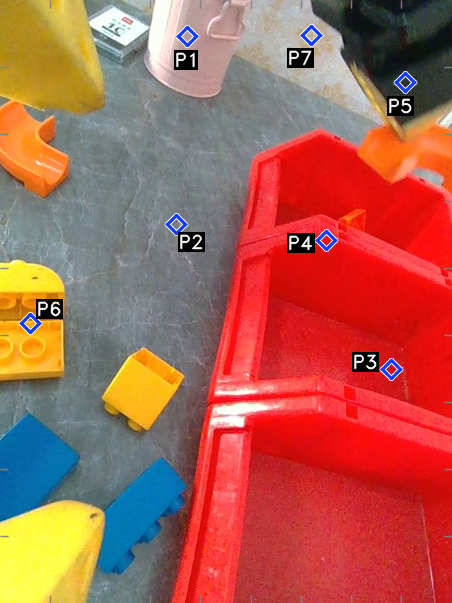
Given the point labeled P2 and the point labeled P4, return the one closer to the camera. the point labeled P4
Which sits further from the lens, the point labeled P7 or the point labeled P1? the point labeled P7
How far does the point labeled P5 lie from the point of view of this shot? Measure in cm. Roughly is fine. 20 cm
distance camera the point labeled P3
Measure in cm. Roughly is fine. 31 cm
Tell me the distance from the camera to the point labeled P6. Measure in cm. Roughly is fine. 22 cm
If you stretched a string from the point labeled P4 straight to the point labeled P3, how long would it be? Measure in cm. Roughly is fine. 13 cm
